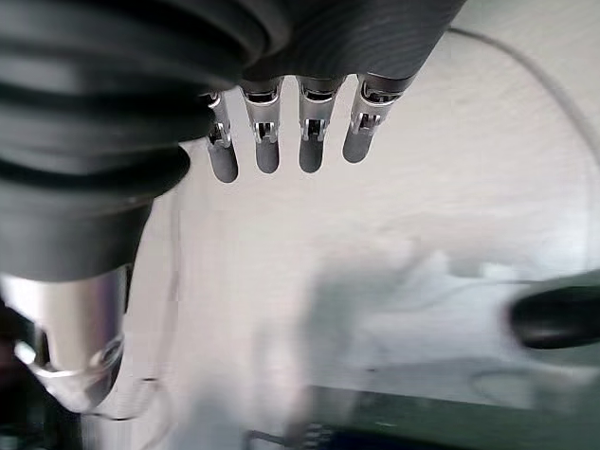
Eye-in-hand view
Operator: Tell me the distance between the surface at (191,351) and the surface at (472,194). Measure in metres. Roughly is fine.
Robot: 0.74
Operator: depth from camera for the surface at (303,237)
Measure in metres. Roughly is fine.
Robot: 0.64
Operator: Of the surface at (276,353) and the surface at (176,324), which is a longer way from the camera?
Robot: surface at (176,324)
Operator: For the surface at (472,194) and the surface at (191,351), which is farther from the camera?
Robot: surface at (191,351)
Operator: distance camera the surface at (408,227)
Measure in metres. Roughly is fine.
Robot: 0.55
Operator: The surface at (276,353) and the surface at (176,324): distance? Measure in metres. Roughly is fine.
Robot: 0.33
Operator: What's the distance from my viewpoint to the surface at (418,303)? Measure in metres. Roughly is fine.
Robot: 0.53
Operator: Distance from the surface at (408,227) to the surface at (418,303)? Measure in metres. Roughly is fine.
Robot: 0.13
